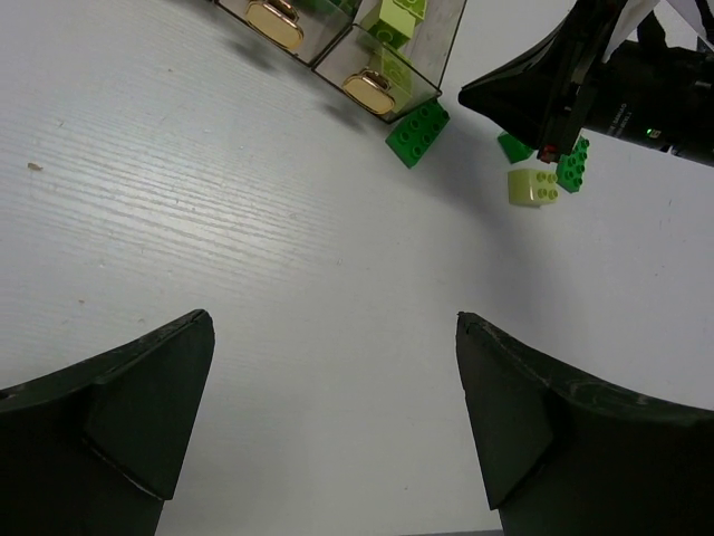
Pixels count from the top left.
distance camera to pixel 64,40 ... 25.5 centimetres
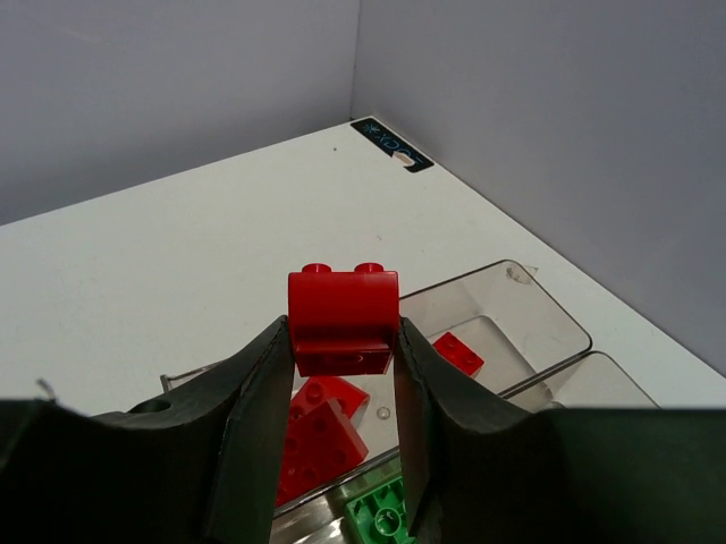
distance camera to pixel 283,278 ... 34.6 centimetres
